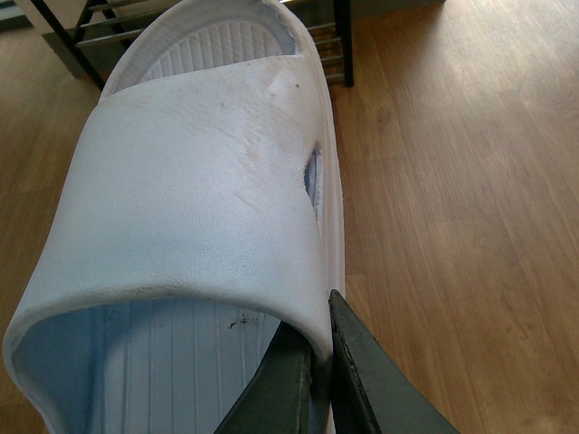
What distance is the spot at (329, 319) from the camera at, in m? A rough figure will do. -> 0.08 meters from the camera.
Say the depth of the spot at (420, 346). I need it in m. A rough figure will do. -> I'd say 0.50 meters.
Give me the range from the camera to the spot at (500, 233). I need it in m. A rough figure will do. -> The camera is 0.56 meters from the spot at (500, 233).
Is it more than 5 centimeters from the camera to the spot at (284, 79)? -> yes
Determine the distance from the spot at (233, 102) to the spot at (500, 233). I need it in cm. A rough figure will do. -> approx 58 centimeters
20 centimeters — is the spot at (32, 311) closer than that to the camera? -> yes
